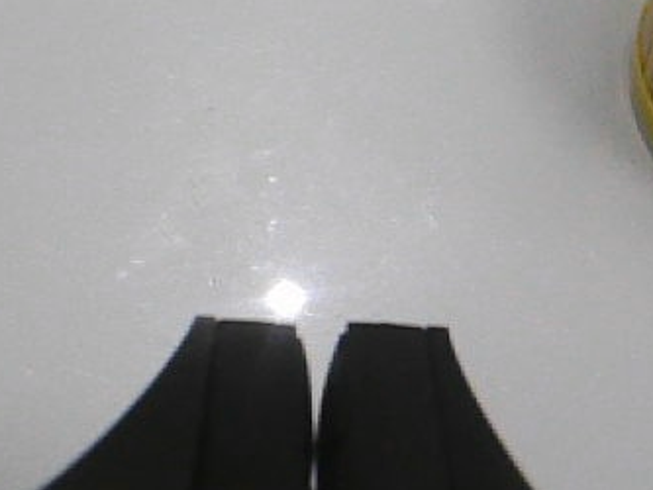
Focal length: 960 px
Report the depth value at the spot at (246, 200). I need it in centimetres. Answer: The spot at (246, 200) sits about 42.2 cm away.
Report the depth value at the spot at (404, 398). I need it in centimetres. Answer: The spot at (404, 398) sits about 10.1 cm away.
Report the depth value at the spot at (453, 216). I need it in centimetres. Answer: The spot at (453, 216) sits about 41.5 cm away.
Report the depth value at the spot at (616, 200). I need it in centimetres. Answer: The spot at (616, 200) sits about 41.8 cm away.
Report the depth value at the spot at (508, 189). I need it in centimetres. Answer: The spot at (508, 189) sits about 42.4 cm away.
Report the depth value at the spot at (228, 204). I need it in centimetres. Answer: The spot at (228, 204) sits about 42.1 cm away.
